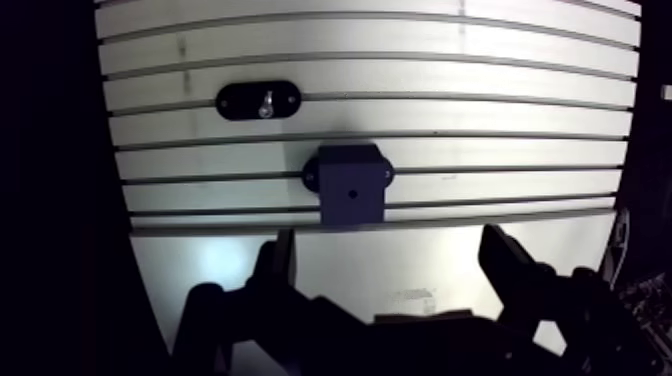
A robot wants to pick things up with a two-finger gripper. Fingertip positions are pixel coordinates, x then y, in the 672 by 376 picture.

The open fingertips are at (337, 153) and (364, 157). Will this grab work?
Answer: No

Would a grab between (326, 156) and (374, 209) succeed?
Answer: No

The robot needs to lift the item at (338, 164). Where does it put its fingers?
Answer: [[313, 185], [388, 182]]

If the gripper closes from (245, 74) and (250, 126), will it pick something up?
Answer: Yes

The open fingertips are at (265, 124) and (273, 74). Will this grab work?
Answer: Yes

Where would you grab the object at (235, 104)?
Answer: [[258, 72], [260, 127]]

